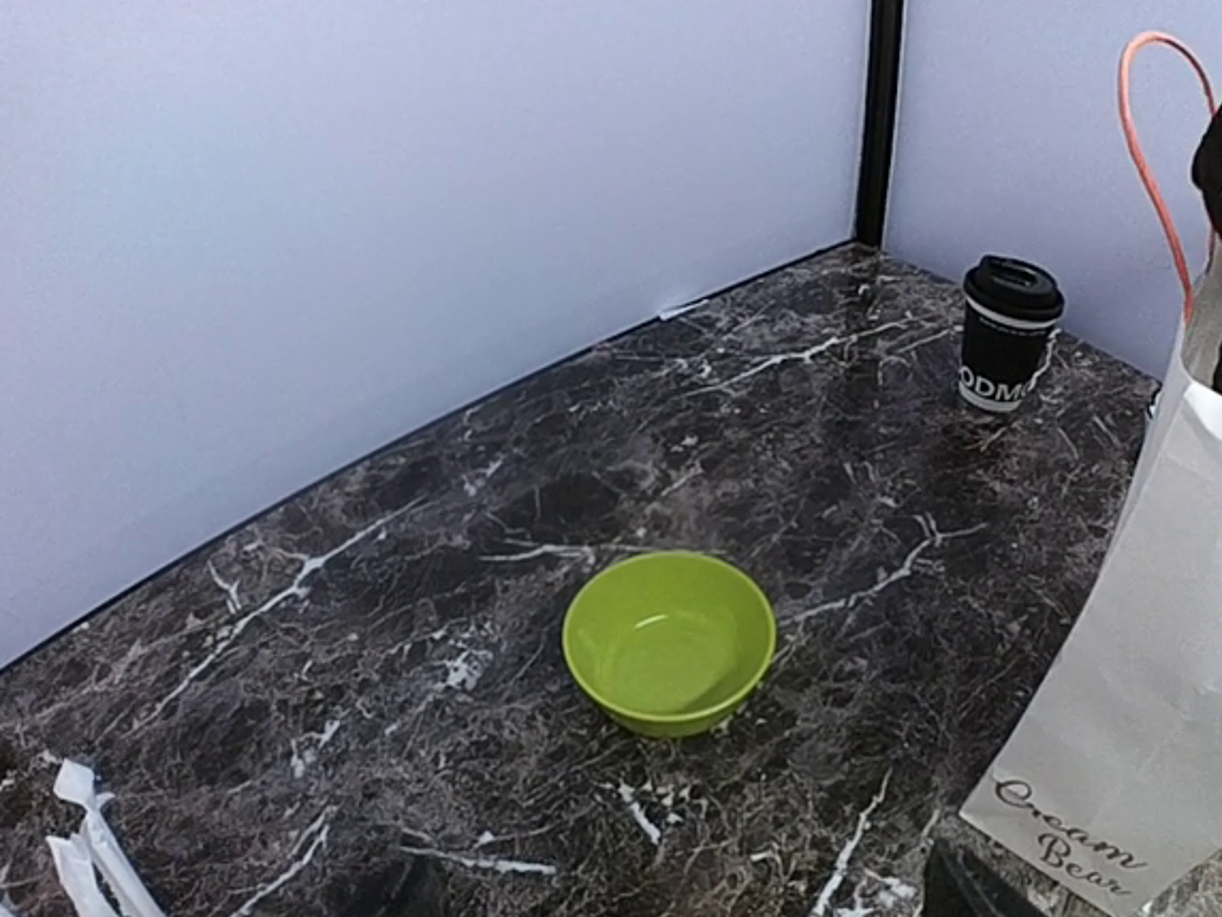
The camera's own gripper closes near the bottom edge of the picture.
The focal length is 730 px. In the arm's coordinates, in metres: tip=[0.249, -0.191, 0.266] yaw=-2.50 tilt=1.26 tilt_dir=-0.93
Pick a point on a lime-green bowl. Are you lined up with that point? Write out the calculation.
Lime-green bowl: at (669, 640)
Spot straight below the gripper: below the image
Error right in the image ~ -0.004 m
Error up in the image ~ 0.233 m
Image right, in the arm's axes = (cos(yaw), sin(yaw)) = (cos(-2.50), sin(-2.50)) = (-0.801, -0.598)
Image up, in the arm's axes = (-sin(yaw), cos(yaw)) = (0.598, -0.801)
Move = error right * image right + error up * image up = -0.004 * (-0.801, -0.598) + 0.233 * (0.598, -0.801) = (0.143, -0.184) m
New position = tip + move = (0.249, -0.191) + (0.143, -0.184) = (0.392, -0.375) m
Length of the move = sqrt(0.143**2 + (-0.184)**2) = 0.233 m
Lined up (within 0.02 m)? 0.233 >= 0.02, so no
